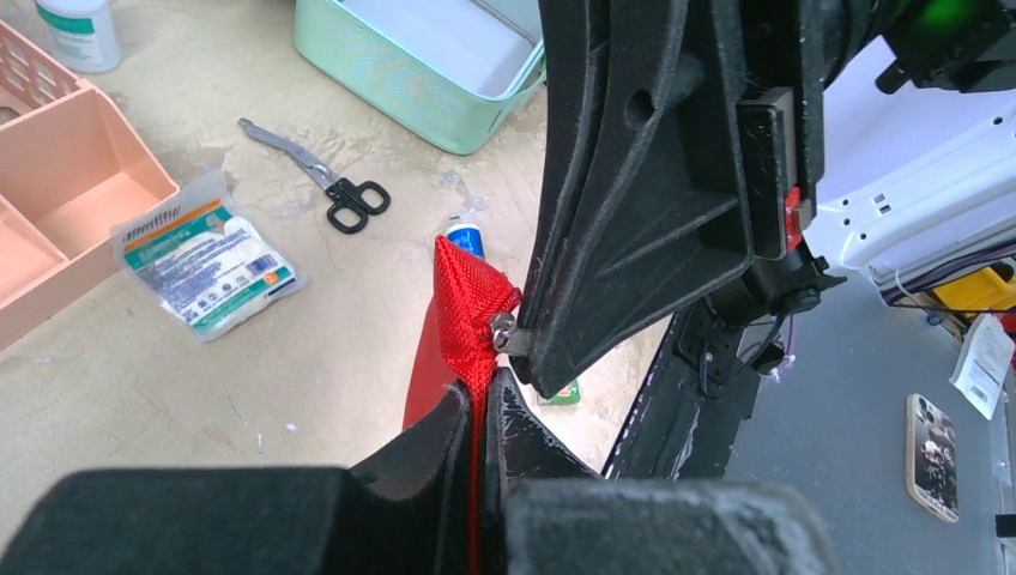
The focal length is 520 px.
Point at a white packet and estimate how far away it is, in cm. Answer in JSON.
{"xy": [195, 254], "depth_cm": 38.2}
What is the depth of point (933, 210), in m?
0.414
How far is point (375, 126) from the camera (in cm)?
51.4
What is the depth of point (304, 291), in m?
0.415
